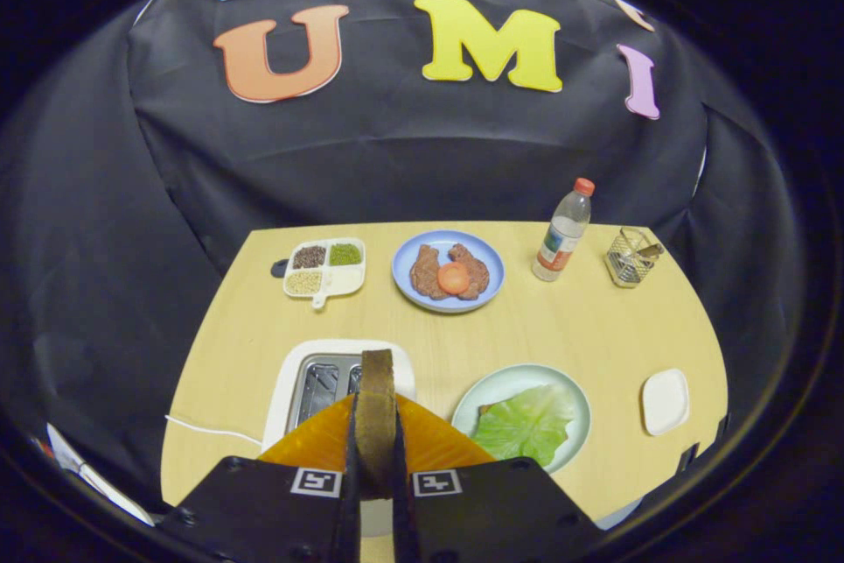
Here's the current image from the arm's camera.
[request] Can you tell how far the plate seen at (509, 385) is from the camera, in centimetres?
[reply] 34.0 cm
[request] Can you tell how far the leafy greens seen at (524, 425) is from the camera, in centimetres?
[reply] 28.5 cm
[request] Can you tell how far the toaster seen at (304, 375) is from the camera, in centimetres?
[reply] 23.0 cm
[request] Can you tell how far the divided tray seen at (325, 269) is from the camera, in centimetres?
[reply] 52.6 cm
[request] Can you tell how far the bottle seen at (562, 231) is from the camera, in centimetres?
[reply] 40.0 cm
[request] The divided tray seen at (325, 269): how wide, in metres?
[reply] 0.158 m
